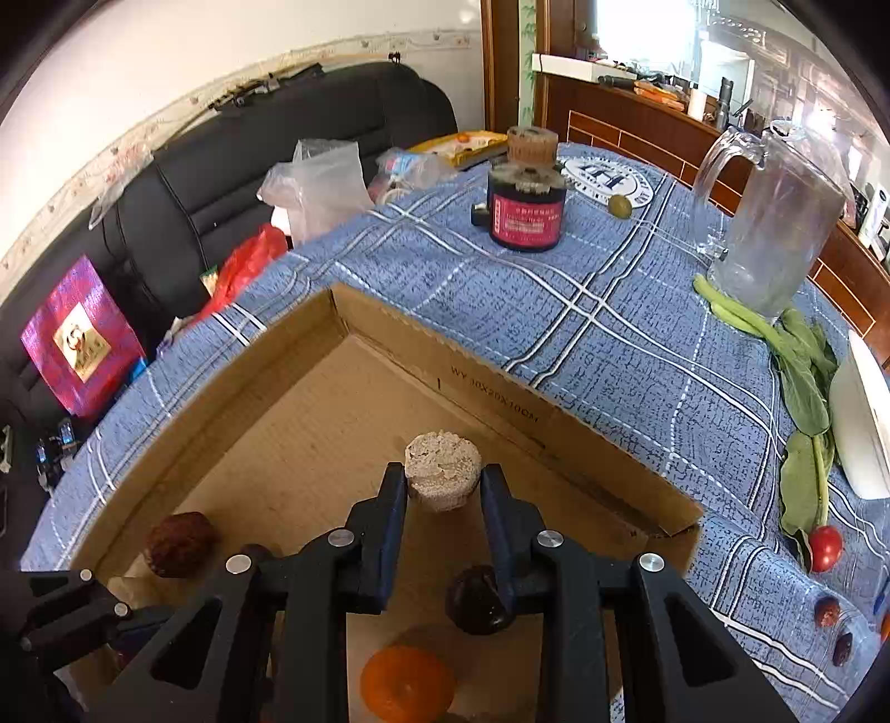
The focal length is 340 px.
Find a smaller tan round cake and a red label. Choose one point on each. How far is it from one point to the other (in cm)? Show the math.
Smaller tan round cake: at (443, 465), depth ≈ 11.4 cm
Red label: at (523, 224), depth ≈ 21.4 cm
Offset across the image ≈ 15.0 cm
Depth offset = 21.4 - 11.4 = 10.0 cm
Straight-line distance = sqrt(offset across the image^2 + depth offset^2) = sqrt(15.0^2 + 10.0^2) = 18.0 cm
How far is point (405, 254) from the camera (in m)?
0.22
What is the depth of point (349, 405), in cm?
16.9
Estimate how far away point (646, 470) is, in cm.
10.2
